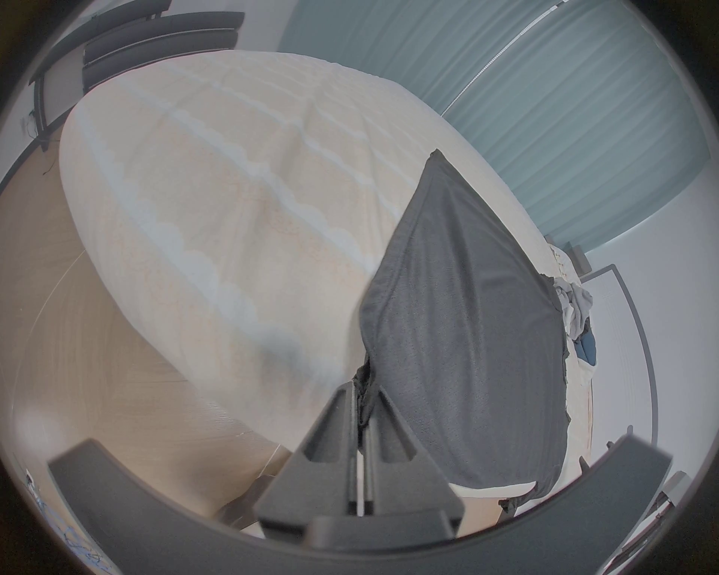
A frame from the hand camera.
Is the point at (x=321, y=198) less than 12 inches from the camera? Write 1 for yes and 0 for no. 1
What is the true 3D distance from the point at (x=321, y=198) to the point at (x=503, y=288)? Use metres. Estimated: 0.259 metres.
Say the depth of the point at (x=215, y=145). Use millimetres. It's roughly 101 millimetres from the lens.
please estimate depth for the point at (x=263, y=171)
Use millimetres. Roughly 114 millimetres.
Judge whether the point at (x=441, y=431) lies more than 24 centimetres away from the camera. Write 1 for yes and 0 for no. 0
